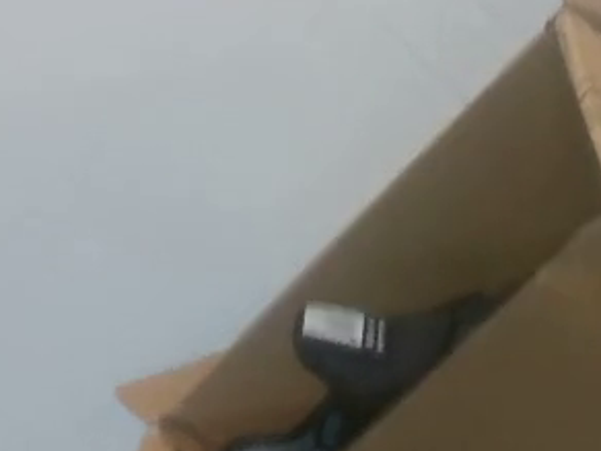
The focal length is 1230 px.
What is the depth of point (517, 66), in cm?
56.0
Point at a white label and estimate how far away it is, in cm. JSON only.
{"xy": [336, 324], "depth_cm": 58.1}
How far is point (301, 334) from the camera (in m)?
0.576
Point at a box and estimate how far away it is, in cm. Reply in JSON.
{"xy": [597, 435], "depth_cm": 39.6}
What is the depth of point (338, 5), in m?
0.732
